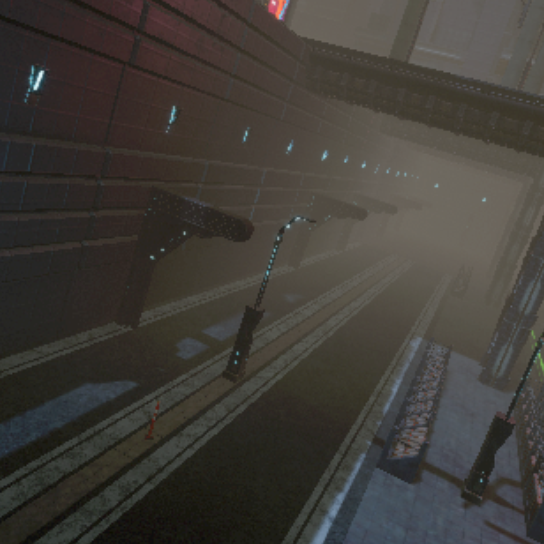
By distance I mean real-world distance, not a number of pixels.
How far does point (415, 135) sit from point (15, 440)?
128 feet

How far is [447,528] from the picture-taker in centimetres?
1429

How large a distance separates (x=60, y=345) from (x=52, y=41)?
8.59 metres

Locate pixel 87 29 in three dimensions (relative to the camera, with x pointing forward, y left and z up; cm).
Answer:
(1298, 441, 580)

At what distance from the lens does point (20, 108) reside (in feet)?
40.5

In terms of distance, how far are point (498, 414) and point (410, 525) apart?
3898 mm

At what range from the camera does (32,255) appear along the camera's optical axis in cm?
1428

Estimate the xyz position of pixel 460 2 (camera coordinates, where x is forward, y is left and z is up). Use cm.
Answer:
(4884, -1627, 2354)

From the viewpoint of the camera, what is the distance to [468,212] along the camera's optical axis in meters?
79.8

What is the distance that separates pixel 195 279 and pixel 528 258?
15367mm

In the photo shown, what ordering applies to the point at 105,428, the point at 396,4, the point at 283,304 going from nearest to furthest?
the point at 105,428 < the point at 283,304 < the point at 396,4

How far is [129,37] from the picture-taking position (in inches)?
569

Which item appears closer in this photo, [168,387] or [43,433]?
[43,433]

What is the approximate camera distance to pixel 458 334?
32839 millimetres

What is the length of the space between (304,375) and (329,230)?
81.0 feet

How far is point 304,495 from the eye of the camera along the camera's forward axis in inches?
536

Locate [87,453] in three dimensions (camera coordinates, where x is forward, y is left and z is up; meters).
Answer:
(12.45, 4.08, -3.94)

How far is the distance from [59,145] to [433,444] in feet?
46.8

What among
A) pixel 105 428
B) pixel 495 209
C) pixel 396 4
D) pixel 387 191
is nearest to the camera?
pixel 105 428

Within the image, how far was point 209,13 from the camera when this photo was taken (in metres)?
17.3

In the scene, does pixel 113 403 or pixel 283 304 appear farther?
pixel 283 304

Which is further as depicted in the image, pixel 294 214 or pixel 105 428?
pixel 294 214

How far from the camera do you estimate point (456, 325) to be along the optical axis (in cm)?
3476
